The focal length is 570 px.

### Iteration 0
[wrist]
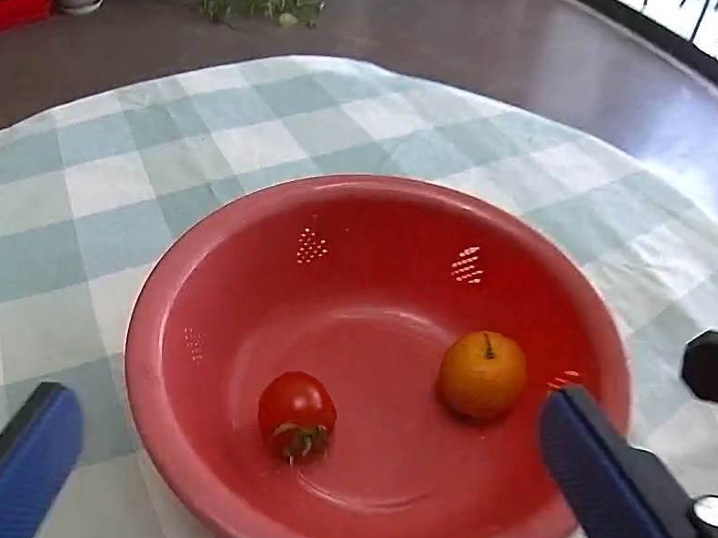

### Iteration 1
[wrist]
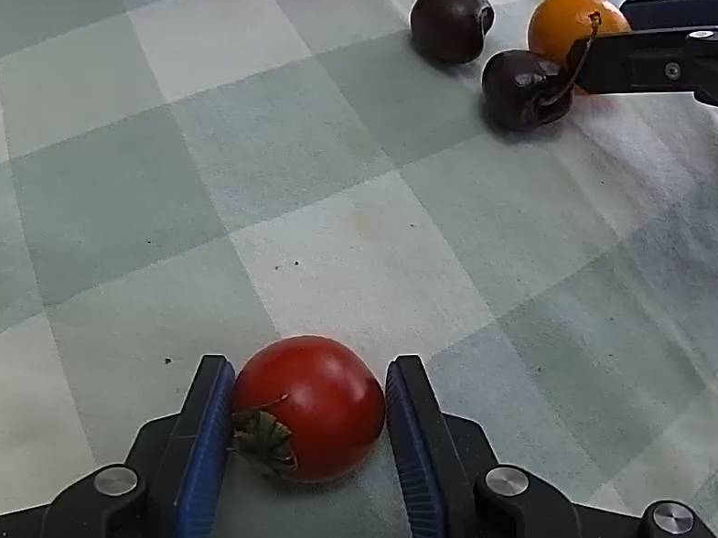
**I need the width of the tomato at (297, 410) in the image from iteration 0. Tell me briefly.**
Somewhere near 1.2 inches.

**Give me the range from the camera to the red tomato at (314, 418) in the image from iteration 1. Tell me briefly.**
I'd say 3.9 inches.

